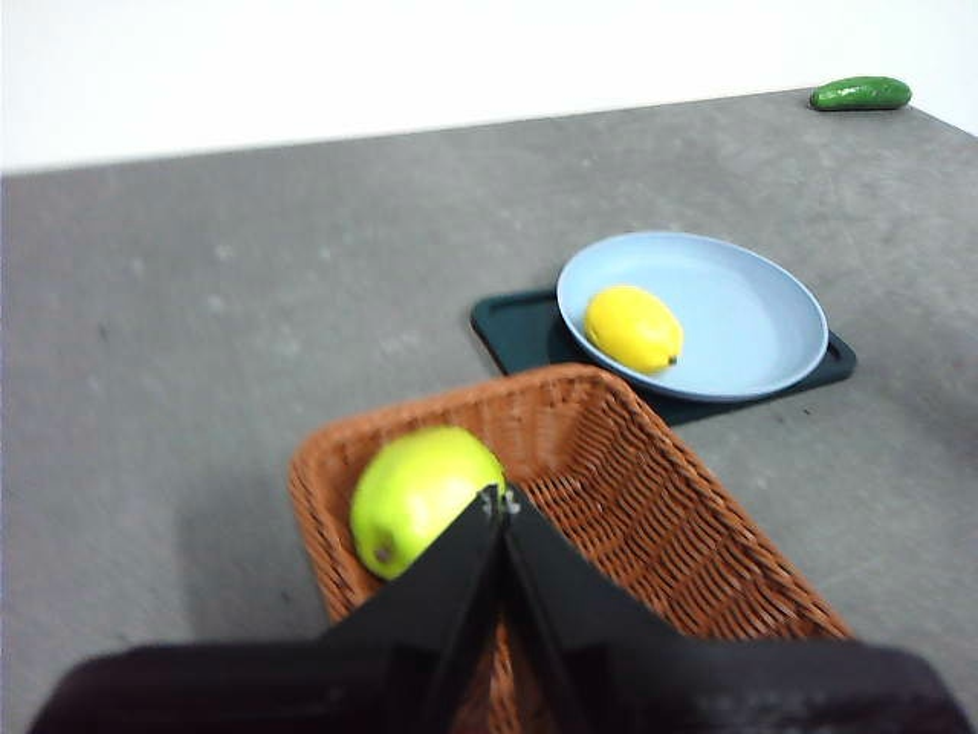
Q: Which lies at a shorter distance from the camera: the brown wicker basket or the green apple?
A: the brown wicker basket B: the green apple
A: B
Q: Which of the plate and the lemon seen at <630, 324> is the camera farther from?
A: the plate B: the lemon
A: A
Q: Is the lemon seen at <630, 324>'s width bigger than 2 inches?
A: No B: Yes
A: B
